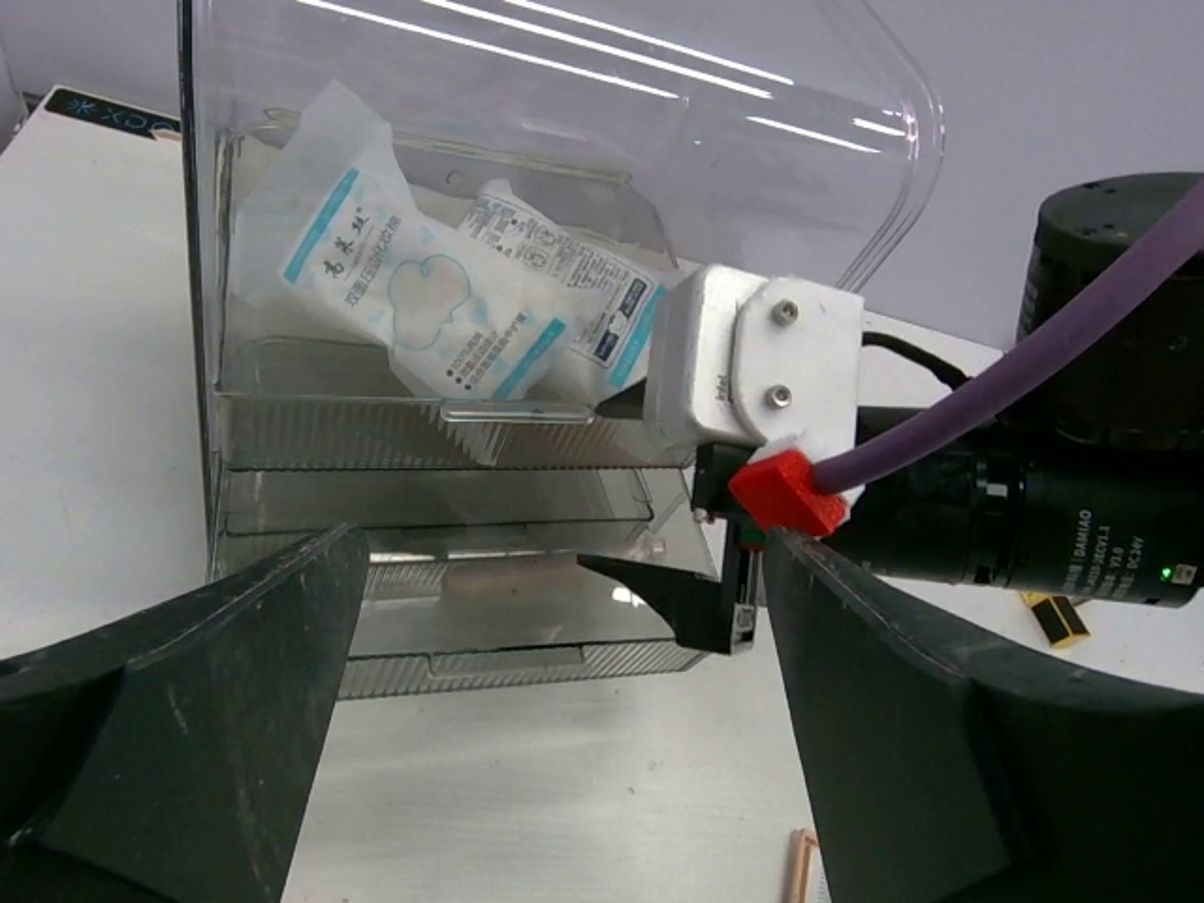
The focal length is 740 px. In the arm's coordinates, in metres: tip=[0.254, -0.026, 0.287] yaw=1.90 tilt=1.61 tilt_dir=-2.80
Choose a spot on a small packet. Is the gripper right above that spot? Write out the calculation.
Small packet: at (332, 234)
Going straight down, the gripper lands at: (360, 860)
Offset right in the image ≈ -0.084 m
Offset up in the image ≈ 0.224 m
Image right, in the arm's axes = (cos(yaw), sin(yaw)) = (cos(1.90), sin(1.90)) = (-0.323, 0.946)
Image up, in the arm's axes = (-sin(yaw), cos(yaw)) = (-0.946, -0.323)
Move = offset right * image right + offset up * image up = -0.084 * (-0.323, 0.946) + 0.224 * (-0.946, -0.323) = (-0.185, -0.152) m
Target = tip + move = (0.254, -0.026) + (-0.185, -0.152) = (0.069, -0.178) m
Distance to move = sqrt((-0.185)^2 + (-0.152)^2) = 0.239 m
Lined up (within 0.02 m)? 0.239 >= 0.02, so no
